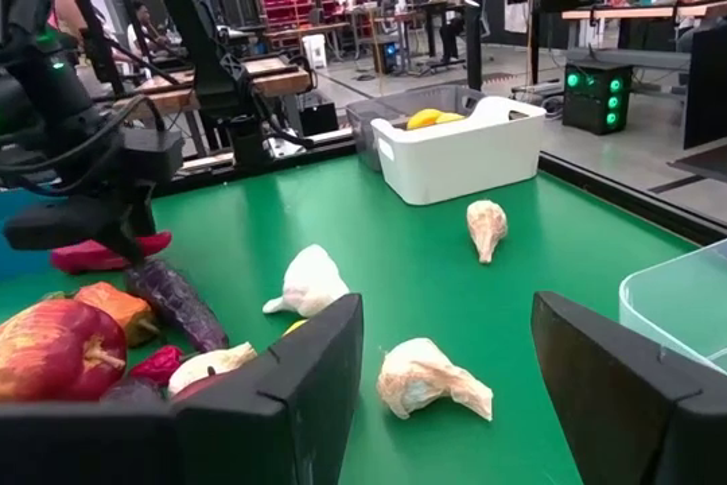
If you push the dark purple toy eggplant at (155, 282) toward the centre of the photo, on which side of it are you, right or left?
left
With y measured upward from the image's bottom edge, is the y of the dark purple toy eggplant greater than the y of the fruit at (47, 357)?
yes
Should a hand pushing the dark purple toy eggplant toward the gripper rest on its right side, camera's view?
no
